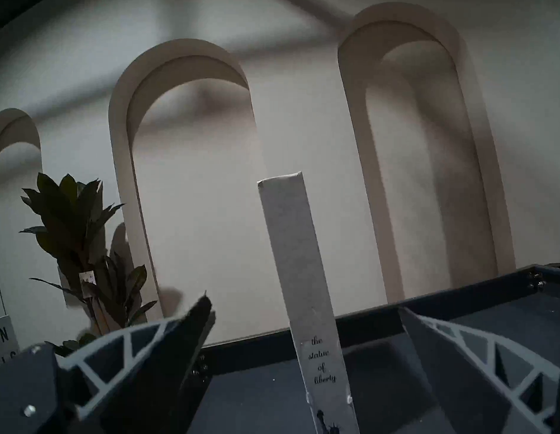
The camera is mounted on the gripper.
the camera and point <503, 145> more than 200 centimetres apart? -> Nope
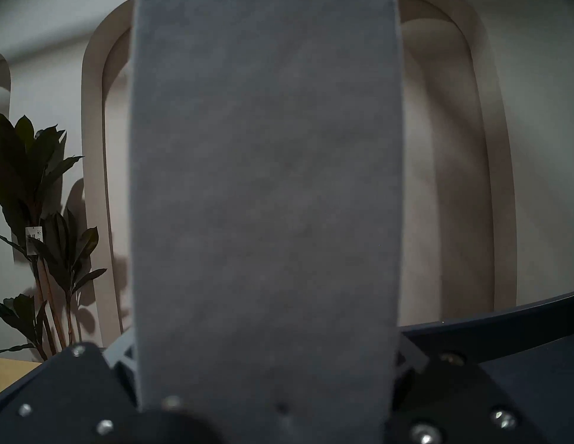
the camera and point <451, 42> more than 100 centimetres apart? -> Yep
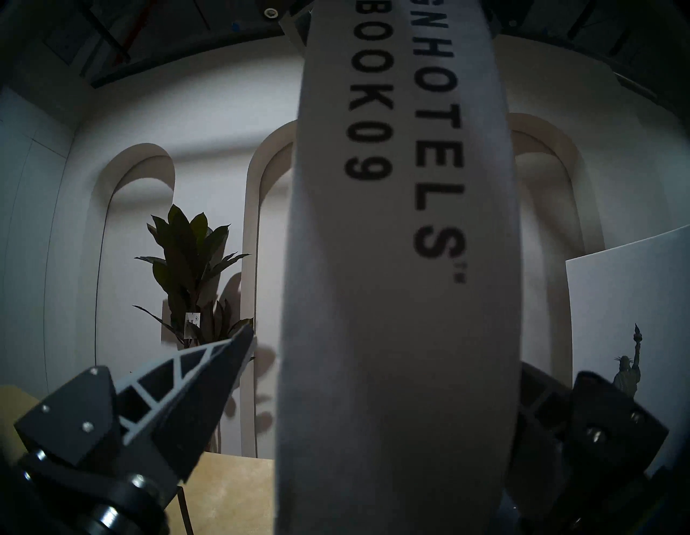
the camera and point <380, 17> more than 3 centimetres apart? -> Yep
